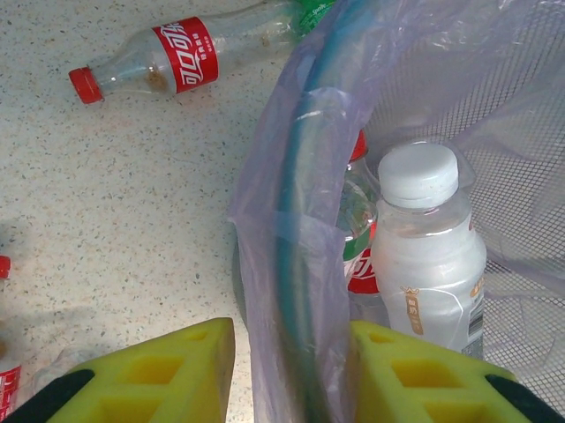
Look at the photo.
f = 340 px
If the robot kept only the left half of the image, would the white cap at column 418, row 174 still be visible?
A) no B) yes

A) no

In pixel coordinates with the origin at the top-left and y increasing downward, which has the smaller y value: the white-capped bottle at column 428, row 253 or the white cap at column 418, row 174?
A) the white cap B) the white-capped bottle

A) the white cap

